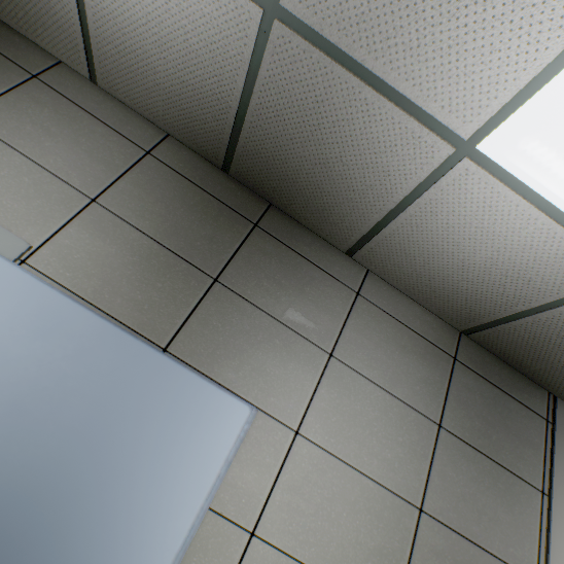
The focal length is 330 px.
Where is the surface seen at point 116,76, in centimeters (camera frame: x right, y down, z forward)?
(-101, -124, 201)

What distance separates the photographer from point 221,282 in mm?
1908

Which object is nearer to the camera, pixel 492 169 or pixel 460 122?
pixel 460 122

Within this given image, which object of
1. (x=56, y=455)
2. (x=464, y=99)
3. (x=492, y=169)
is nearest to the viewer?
(x=56, y=455)

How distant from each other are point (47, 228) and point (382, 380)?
2.06m

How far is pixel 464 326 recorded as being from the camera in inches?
91.2

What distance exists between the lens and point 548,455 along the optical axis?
2.23m

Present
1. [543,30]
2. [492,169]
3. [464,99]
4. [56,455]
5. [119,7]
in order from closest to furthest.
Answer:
[543,30], [56,455], [464,99], [492,169], [119,7]

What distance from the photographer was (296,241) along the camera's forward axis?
7.28 feet

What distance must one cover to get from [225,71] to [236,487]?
2031mm

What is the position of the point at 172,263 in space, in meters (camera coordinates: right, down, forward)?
(-0.62, -0.10, 1.85)

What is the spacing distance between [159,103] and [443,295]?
2156 millimetres

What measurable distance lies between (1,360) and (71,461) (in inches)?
19.7

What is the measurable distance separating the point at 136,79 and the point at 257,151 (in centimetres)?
84

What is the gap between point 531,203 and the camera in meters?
1.53

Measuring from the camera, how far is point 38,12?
75.3 inches

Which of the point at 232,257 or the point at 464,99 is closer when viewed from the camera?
the point at 464,99

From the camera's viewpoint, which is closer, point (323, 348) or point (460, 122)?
point (460, 122)

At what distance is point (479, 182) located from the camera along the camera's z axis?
155 cm

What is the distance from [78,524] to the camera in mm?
1121

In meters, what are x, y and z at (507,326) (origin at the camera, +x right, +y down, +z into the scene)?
(1.43, 0.29, 2.14)

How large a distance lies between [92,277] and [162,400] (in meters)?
0.77

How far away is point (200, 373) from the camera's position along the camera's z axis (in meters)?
1.66
